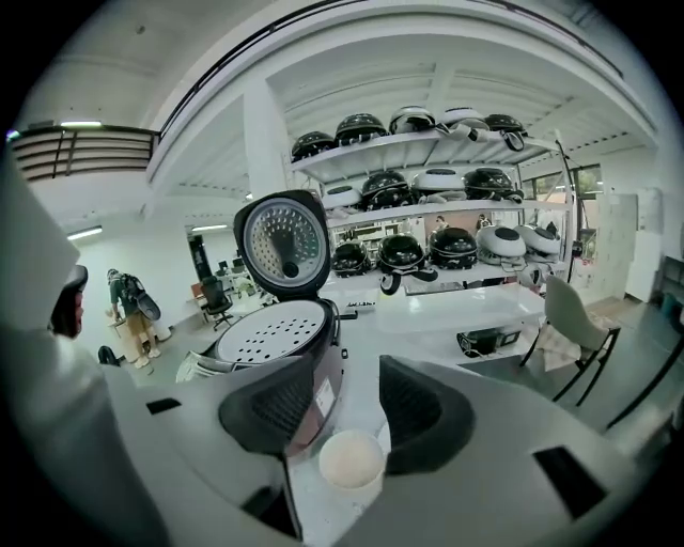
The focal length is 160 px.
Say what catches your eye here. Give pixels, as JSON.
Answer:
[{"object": "tray", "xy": [273, 331]}, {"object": "small white cup", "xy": [352, 462]}]

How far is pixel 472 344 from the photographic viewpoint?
1134 millimetres

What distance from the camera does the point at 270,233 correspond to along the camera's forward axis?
393 millimetres

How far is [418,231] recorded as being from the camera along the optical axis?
540.8cm

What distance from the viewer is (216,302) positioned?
10.189ft

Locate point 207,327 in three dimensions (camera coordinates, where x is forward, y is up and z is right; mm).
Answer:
(3006, -1164, -3211)

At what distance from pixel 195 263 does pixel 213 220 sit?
1.577m

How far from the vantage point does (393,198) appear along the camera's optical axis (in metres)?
0.839

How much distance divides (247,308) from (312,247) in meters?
1.828

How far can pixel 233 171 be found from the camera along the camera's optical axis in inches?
89.22

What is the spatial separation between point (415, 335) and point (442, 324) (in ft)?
0.763

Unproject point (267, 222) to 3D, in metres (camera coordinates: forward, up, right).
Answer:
(0.381, 0.141, -0.201)

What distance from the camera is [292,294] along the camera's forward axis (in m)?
0.446

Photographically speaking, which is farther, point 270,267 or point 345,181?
point 345,181

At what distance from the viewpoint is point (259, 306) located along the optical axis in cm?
174.7

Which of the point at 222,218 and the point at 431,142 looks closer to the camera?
the point at 431,142

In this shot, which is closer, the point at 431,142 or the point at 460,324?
the point at 431,142

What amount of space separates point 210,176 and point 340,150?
291.4 cm
